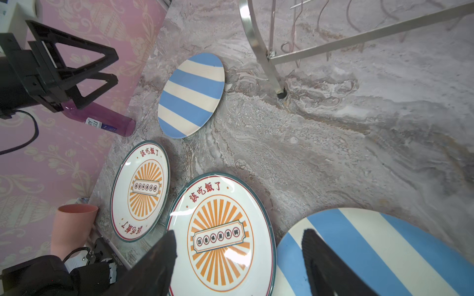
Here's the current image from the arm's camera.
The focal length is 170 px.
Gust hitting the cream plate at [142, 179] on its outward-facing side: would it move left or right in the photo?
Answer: right
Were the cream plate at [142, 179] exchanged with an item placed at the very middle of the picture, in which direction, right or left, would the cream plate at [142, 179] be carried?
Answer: right
